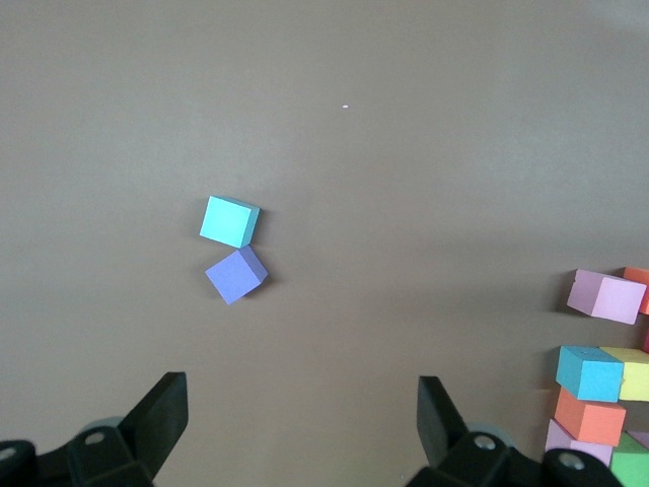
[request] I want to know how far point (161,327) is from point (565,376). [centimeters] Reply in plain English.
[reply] approx 64.5 cm
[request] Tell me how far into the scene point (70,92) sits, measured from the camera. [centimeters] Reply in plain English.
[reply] Approximately 59.6 cm.
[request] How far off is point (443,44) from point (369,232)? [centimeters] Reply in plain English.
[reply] Estimated: 29.7 cm.
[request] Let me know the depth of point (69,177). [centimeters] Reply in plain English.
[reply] About 61.3 cm from the camera.
